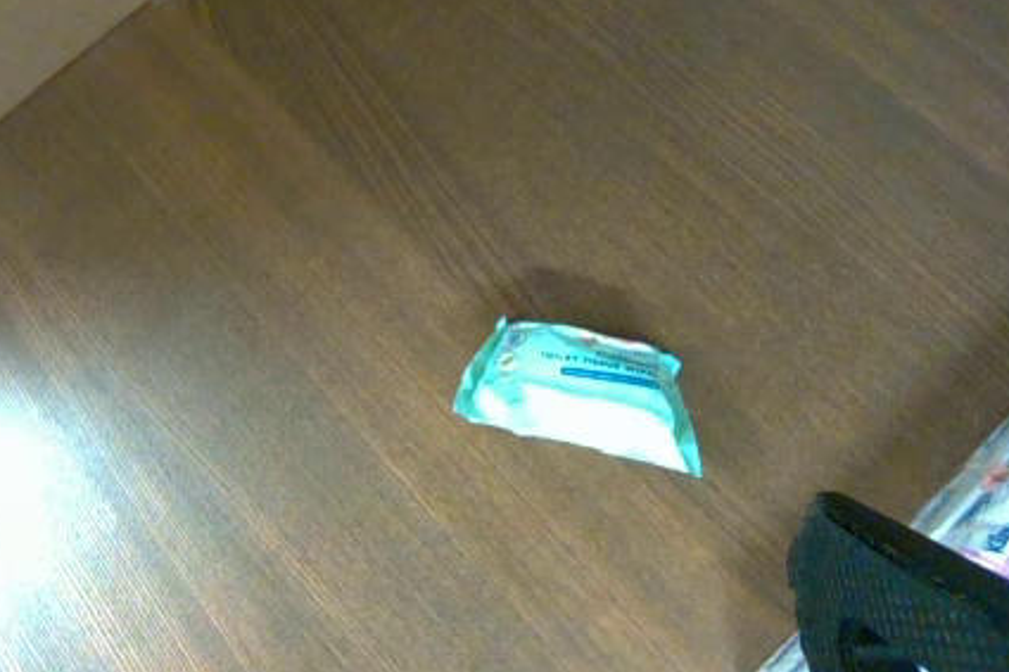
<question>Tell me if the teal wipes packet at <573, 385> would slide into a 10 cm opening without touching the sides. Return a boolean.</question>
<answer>true</answer>
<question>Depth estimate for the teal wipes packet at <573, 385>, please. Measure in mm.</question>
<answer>Looks like 390 mm.</answer>
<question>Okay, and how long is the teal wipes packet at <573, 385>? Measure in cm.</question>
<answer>around 11.2 cm</answer>
